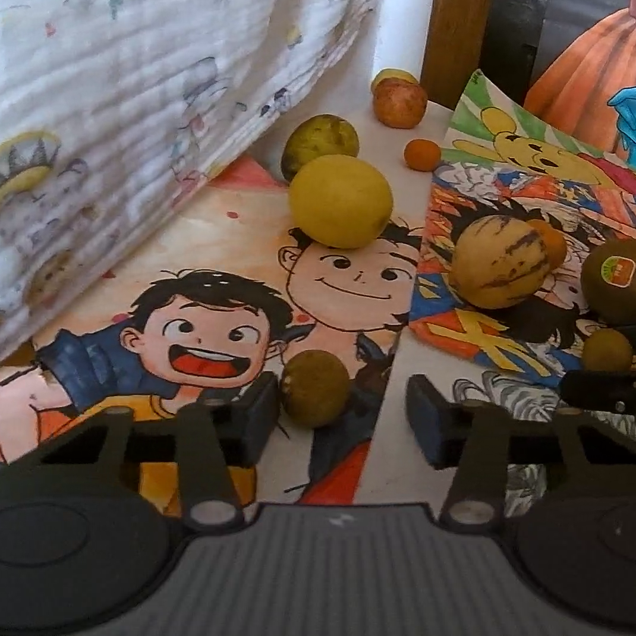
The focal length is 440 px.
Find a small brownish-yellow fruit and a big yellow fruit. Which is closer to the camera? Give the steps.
Small brownish-yellow fruit: at (317, 384), depth ~ 15.3 cm
Big yellow fruit: at (340, 198), depth ~ 23.7 cm
Comparison: 15.3 < 23.7
Closer to the camera: small brownish-yellow fruit
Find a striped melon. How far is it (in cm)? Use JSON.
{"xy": [502, 260], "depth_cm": 20.7}
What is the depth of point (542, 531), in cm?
5.1
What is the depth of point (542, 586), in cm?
4.1
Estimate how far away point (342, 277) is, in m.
0.241
